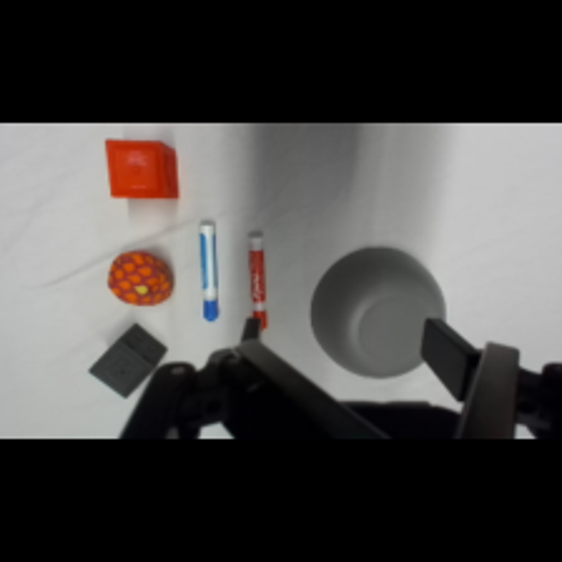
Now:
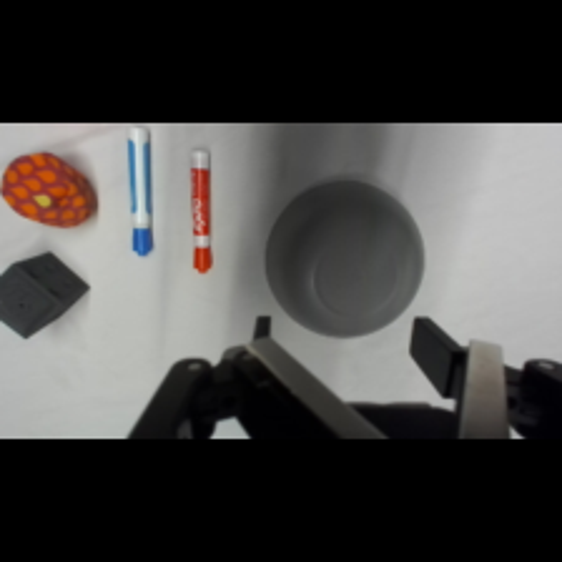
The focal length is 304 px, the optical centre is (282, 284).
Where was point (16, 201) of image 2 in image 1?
[121, 292]
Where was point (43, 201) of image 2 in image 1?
[142, 290]
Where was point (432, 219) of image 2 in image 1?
[447, 271]
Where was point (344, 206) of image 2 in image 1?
[376, 273]
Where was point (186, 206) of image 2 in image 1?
[245, 279]
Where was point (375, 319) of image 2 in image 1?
[409, 362]
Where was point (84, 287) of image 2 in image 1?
[163, 349]
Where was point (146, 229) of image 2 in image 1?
[214, 300]
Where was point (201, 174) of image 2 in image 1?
[258, 254]
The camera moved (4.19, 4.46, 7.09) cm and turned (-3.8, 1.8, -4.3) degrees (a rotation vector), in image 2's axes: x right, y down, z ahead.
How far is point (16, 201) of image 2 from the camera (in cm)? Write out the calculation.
In image 1: (121, 292)
Lens distortion: small
Without the rotation = (121, 292) rotated by (3.8, -1.8, 4.3) degrees = (109, 259)
Disparity in x = 109 − 16 = 93 px
Pixels from centre = 109 − 282 = -173 px
Depth = (focal length × move right − pixels from centre × move ahead) ÷ disparity = (304 × 4.19 − (-173) × 7.09) ÷ 93 = (1273.76 − (-1226.57)) ÷ 93 = 2500.33 ÷ 93 = 26.9 cm
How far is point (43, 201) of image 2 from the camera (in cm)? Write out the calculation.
In image 1: (142, 290)
Lens distortion: small
Without the rotation = (142, 290) rotated by (3.8, -1.8, 4.3) degrees = (131, 259)
Disparity in x = 131 − 43 = 88 px
Pixels from centre = 131 − 282 = -151 px
Depth = (focal length × move right − pixels from centre × move ahead) ÷ disparity = (304 × 4.19 − (-151) × 7.09) ÷ 88 = (1273.76 − (-1070.59)) ÷ 88 = 2344.35 ÷ 88 = 26.6 cm
